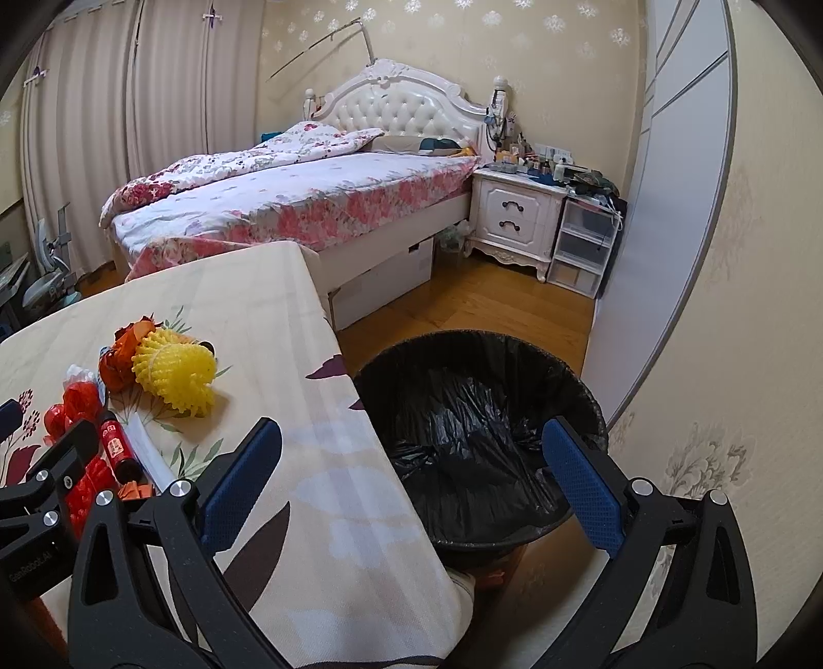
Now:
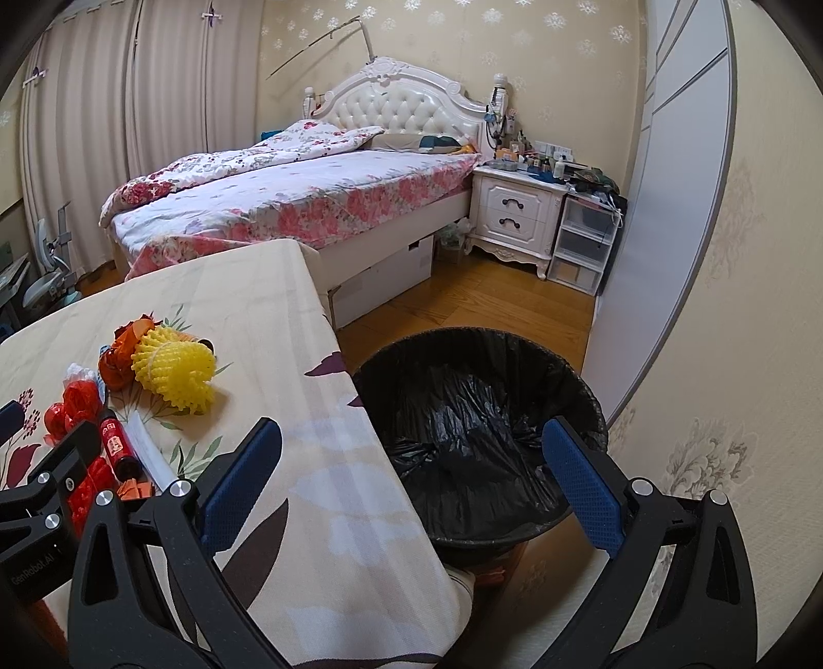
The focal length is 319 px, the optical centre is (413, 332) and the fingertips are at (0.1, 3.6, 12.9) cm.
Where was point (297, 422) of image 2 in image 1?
[297, 426]
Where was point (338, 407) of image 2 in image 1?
[338, 410]
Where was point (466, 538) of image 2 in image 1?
[466, 541]
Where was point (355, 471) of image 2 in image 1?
[355, 474]
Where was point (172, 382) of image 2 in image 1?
[172, 384]
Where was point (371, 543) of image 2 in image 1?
[372, 546]
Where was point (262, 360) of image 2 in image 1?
[262, 362]
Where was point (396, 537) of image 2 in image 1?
[397, 540]
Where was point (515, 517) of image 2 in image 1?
[514, 520]
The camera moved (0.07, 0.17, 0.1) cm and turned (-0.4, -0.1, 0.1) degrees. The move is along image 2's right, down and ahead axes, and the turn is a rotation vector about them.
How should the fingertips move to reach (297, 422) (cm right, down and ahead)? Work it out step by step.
In image 1: (297, 426)
Lens distortion: small
Corrected for the turn = (297, 426) rotated by (0.4, 0.1, -0.1) degrees = (298, 424)
Disparity in y = 424 - 422 = 2 px, too small to triangulate
Depth by eye ≈ 19.5 cm
Right of the camera ≈ -7.7 cm
Down from the camera ≈ 6.0 cm
Offset = (right, down, depth) - fingertips = (-7.7, 6.0, 19.5) - (0.1, 3.6, 12.9) = (-7.8, 2.4, 6.6) cm
Between the fingers? no
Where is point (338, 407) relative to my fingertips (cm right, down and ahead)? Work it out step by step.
In image 1: (338, 410)
Lens distortion: small
Corrected for the turn = (338, 410) rotated by (0.4, 0.1, -0.1) degrees = (339, 408)
Disparity in x = 339 - 338 = 1 px, too small to triangulate
Depth by eye ≈ 20.8 cm
Right of the camera ≈ -5.1 cm
Down from the camera ≈ 5.1 cm
Offset = (right, down, depth) - fingertips = (-5.1, 5.1, 20.8) - (0.1, 3.6, 12.9) = (-5.2, 1.5, 7.9) cm
Between the fingers? no
